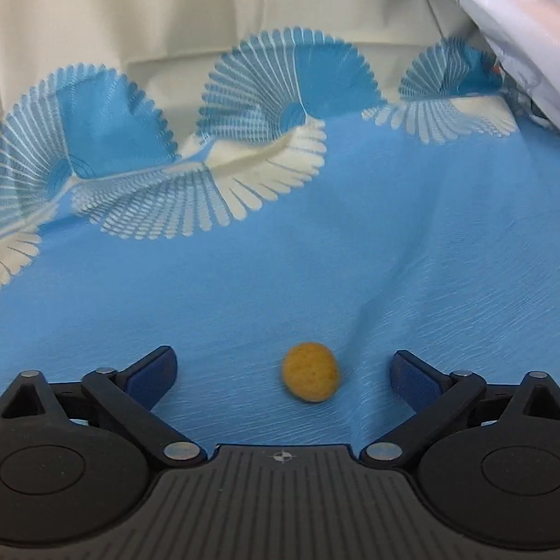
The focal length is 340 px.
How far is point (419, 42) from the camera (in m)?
0.392
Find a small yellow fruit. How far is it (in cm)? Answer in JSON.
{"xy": [311, 376], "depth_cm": 14.4}
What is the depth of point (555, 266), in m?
0.172
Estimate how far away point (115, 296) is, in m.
0.212
